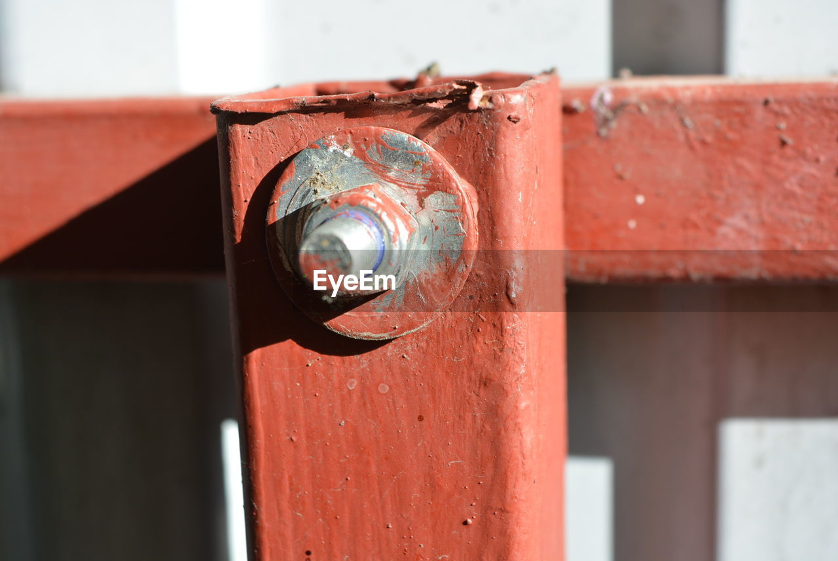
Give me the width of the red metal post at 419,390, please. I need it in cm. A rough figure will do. That'd be about 5 cm.
